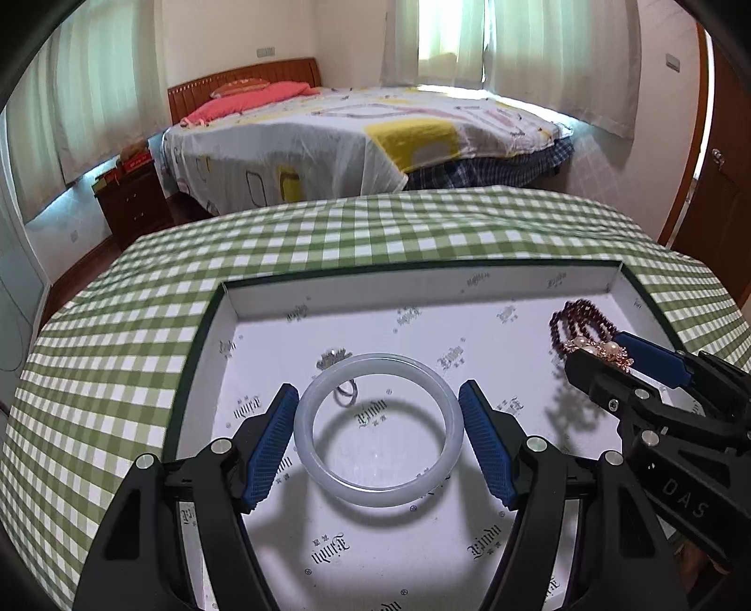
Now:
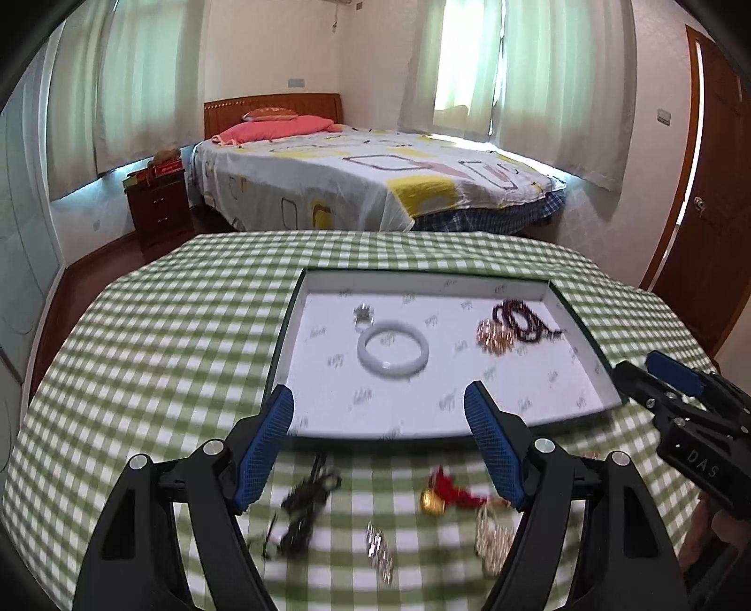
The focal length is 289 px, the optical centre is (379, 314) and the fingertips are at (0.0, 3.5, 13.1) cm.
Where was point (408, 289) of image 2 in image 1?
[406, 296]
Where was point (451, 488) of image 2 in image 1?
out of view
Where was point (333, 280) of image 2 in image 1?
[274, 297]
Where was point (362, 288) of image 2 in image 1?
[325, 304]
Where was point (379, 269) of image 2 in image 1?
[356, 265]
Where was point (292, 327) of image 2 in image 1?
[202, 389]
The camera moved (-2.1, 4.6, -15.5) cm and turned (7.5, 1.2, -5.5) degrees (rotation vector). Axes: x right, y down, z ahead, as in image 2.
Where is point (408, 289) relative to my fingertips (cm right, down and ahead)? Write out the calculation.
Same point in image 1: (406, 296)
Lens distortion: small
Without the rotation = (406, 296) rotated by (-7.5, -1.2, 5.5) degrees = (400, 336)
Shift in y = 336 − 289 = 47 px
Pixels from centre = 336 − 314 = 22 px
Depth = (focal length × move down − pixels from centre × move ahead) ÷ shift = (289 × 4.6 − 22 × (-15.5)) ÷ 47 = (1329.4 − (-341)) ÷ 47 = 1670.4 ÷ 47 = 35.5 cm
Right of the camera = (x − centre x) × depth ÷ focal length = (408 − 379) × 35.5 ÷ 289 = 3.6 cm
Down from the camera = (y − centre y) × depth ÷ focal length = (289 − 314) × 35.5 ÷ 289 = -3.1 cm
From the fingertips = (right, down, depth) − fingertips = (3.6, -3.1, 35.5) − (0.0, 3.5, 13.1) = (3.6, -6.6, 22.4) cm
Between the fingers? no
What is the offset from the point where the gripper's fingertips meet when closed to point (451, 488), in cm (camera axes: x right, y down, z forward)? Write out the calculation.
Same point in image 1: out of view, so can't triangulate
Estimated depth ≈ 17.3 cm
Right of the camera ≈ 5.1 cm
Down from the camera ≈ 12.2 cm
From the fingertips = (right, down, depth) − fingertips = (5.1, 12.2, 17.3) − (0.0, 3.5, 13.1) = (5.1, 8.7, 4.2) cm
Between the fingers? no
